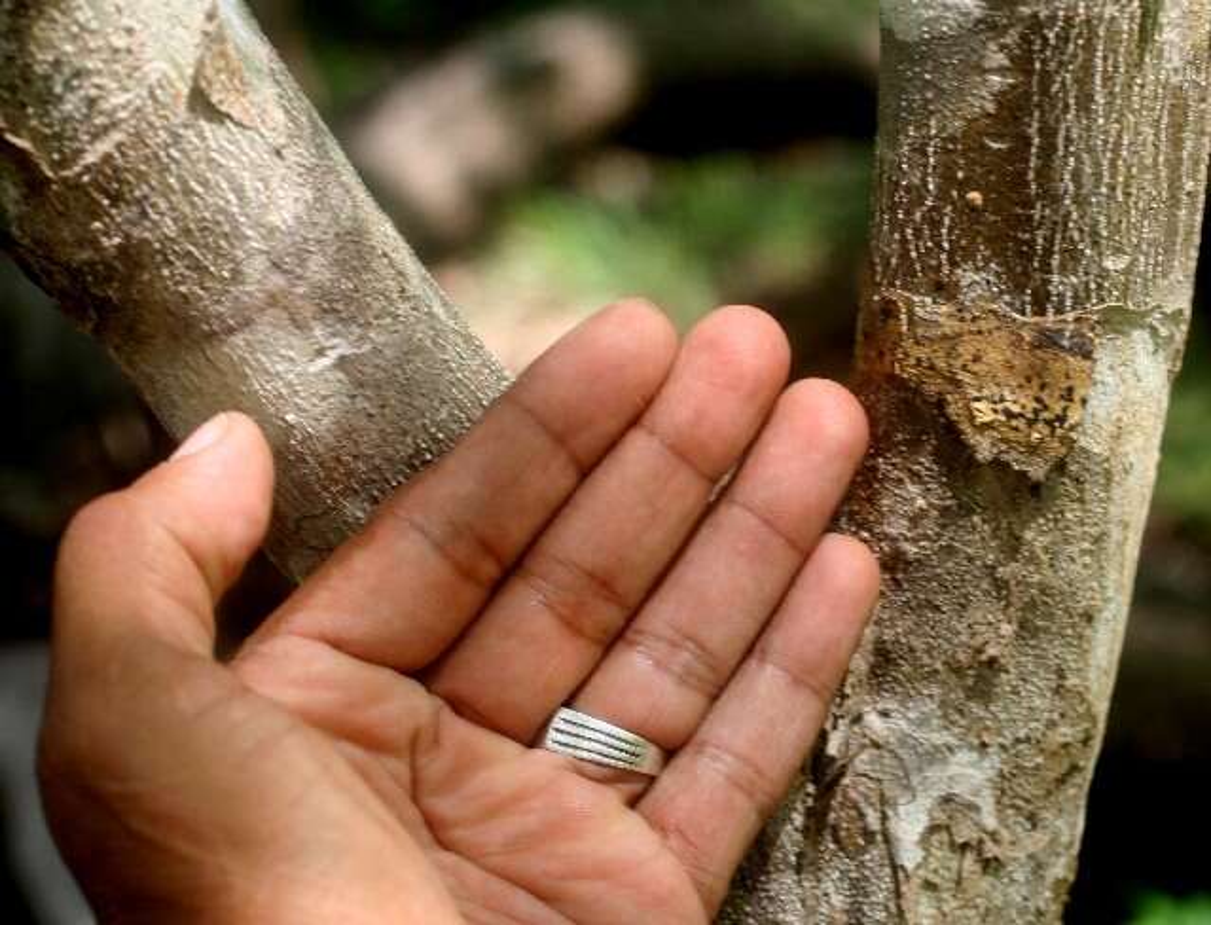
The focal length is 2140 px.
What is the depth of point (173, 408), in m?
0.325
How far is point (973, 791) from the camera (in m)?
0.343
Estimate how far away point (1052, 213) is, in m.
0.309
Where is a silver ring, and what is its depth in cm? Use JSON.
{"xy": [601, 743], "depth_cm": 34.6}
